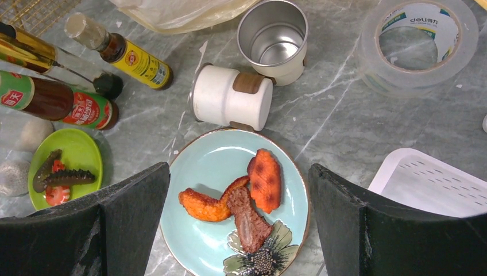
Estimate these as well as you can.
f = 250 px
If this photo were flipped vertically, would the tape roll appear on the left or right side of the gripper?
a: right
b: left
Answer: a
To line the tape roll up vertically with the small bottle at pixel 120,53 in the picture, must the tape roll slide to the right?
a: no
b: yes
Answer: a
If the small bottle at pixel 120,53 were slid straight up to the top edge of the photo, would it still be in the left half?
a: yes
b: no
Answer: a
